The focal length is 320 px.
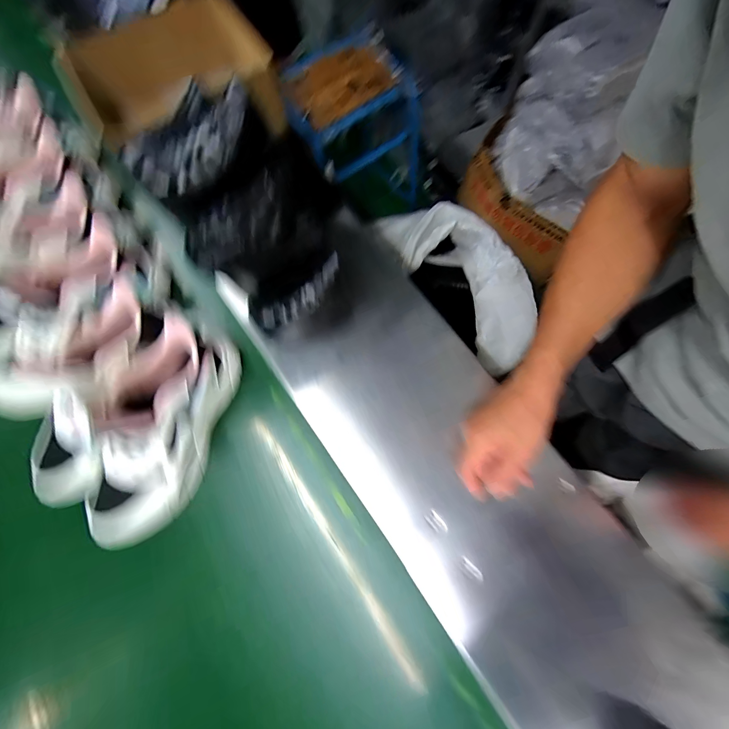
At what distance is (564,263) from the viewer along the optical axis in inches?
13.67

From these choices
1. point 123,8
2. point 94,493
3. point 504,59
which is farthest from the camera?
point 504,59

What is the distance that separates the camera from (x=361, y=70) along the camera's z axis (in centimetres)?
81.6

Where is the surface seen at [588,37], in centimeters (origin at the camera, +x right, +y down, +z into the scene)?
(45.8, -66.8, 66.3)

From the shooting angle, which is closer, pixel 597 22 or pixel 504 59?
pixel 597 22

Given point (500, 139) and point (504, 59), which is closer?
point (500, 139)

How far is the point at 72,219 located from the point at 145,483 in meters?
0.372

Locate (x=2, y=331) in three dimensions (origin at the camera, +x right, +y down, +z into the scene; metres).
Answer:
(-0.497, -0.046, 0.446)

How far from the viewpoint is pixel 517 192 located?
2.856 ft

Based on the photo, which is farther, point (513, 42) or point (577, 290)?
point (513, 42)

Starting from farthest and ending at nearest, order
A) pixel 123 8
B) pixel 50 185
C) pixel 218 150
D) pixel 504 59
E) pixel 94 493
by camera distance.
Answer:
pixel 504 59 > pixel 123 8 > pixel 50 185 > pixel 94 493 > pixel 218 150

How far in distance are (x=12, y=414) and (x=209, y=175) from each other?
32.2cm

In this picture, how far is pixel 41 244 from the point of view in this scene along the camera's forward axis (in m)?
0.422

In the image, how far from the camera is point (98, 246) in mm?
423

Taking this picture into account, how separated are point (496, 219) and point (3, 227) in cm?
103.7

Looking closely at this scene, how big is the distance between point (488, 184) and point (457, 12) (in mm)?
701

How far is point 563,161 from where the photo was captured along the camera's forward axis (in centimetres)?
79.6

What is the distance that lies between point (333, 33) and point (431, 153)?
68.5cm

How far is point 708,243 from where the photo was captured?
0.767 feet

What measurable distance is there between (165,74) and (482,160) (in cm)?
78.4

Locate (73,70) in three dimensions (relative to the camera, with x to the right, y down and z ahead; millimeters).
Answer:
(-468, -473, 522)

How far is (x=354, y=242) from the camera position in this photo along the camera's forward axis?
0.526 meters

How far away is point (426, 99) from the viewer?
1.172m
